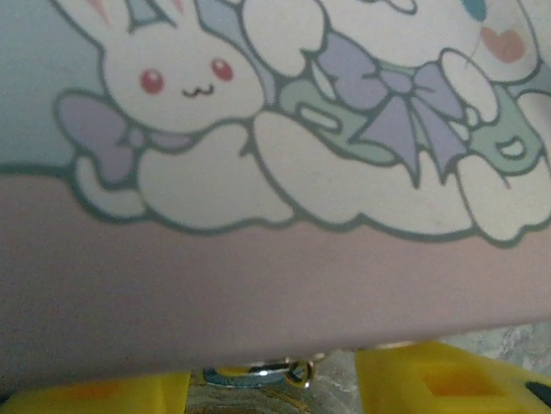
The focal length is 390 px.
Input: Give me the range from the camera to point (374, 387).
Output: Looks like 8 centimetres.
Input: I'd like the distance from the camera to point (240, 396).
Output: The camera is 10 centimetres from point (240, 396).
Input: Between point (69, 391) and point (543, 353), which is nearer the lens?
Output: Point (69, 391) is in front.
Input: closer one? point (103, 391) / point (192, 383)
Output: Point (103, 391) is closer to the camera.
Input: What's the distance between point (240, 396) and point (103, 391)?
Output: Straight line: 5 centimetres.
